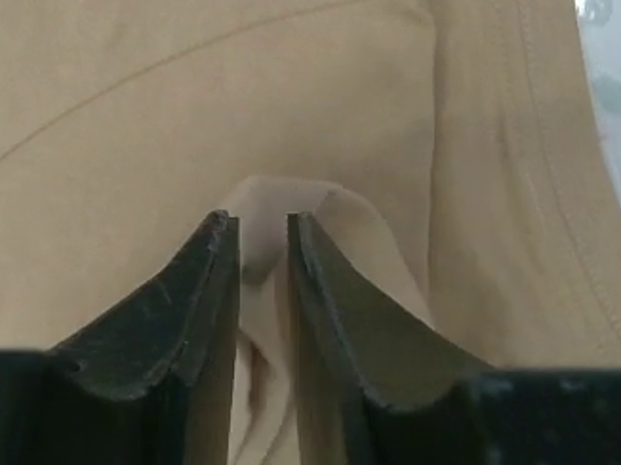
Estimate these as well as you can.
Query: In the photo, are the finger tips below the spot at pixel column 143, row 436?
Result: No.
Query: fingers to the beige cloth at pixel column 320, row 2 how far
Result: Something like 11.1 centimetres.
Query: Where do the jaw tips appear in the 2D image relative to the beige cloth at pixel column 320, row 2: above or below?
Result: The jaw tips appear below the beige cloth at pixel column 320, row 2 in the 2D image.
